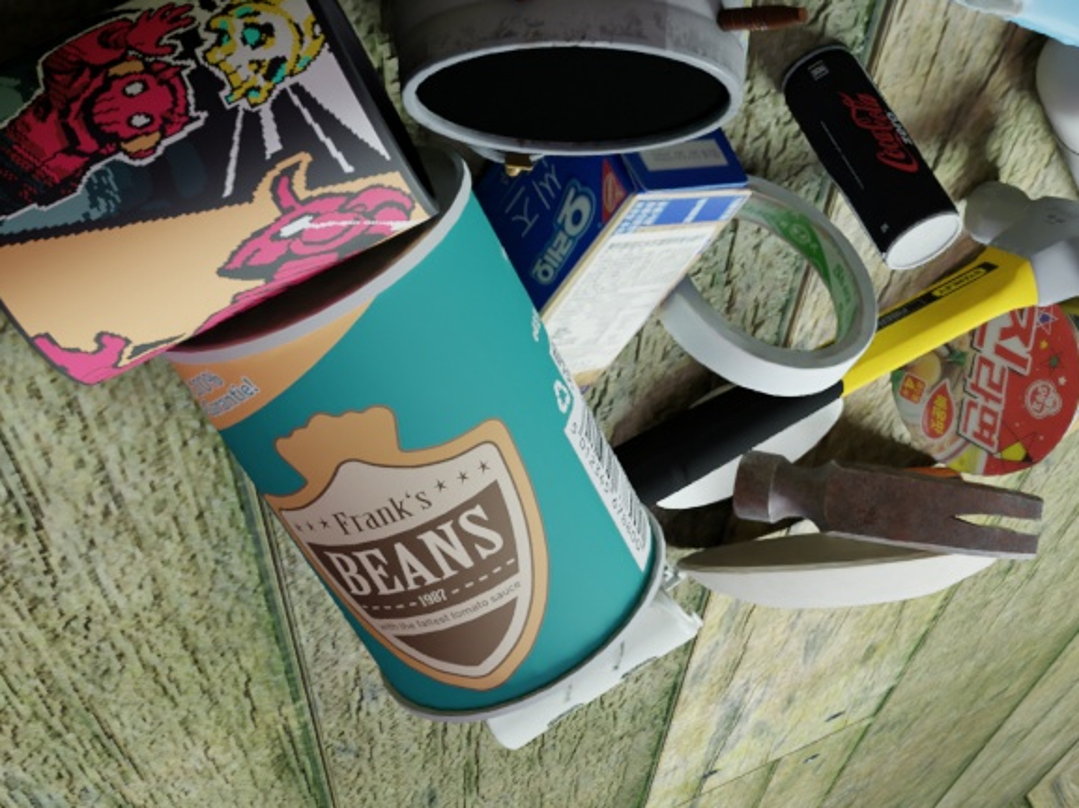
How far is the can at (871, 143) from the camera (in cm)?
60.8
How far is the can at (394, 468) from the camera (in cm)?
51.4
